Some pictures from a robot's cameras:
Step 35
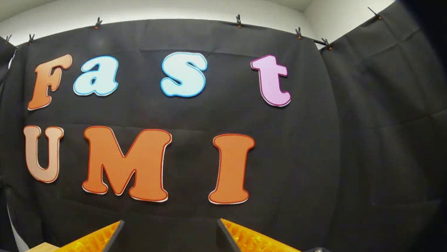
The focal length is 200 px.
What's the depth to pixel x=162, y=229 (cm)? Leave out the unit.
61.6
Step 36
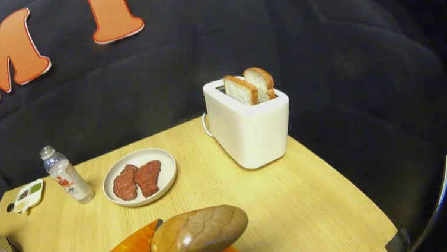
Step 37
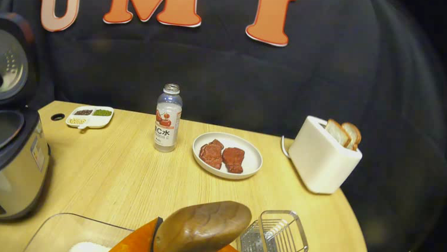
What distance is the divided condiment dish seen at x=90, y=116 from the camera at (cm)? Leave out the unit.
52.7
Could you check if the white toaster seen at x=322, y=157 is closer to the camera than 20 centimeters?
No
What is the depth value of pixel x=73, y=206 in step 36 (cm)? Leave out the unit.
34.8
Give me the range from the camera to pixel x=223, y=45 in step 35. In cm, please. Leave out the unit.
82.4
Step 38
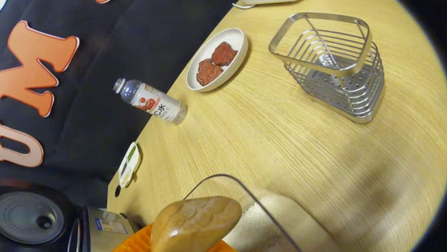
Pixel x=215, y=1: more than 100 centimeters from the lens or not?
No
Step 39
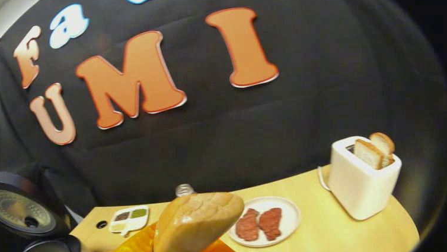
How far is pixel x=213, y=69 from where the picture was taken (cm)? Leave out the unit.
58.5
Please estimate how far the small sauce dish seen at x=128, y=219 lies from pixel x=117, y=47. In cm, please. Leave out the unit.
70.7
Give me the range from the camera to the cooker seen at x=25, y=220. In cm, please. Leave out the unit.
19.4
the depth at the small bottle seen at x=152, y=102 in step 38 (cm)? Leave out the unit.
40.6
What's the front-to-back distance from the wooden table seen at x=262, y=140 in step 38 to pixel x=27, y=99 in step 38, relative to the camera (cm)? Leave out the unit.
13.9
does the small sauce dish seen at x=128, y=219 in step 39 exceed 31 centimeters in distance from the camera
Yes
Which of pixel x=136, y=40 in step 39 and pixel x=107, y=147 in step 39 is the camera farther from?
pixel x=107, y=147 in step 39
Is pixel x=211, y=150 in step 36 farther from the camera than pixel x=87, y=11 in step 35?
No
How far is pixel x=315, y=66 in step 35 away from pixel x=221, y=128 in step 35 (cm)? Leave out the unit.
70.0
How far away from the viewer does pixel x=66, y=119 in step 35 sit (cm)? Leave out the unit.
59.5
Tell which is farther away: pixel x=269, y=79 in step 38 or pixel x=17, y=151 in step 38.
pixel x=17, y=151 in step 38
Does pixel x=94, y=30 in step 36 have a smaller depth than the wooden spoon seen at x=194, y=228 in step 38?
No
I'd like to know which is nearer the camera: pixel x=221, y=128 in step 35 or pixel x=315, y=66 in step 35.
pixel x=221, y=128 in step 35
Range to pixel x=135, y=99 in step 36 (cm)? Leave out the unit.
57.0
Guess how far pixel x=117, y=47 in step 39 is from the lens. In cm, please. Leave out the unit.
52.9
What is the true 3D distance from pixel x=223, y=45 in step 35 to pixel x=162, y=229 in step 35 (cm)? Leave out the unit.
94.3
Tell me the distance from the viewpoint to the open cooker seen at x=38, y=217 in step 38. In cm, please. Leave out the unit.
22.3
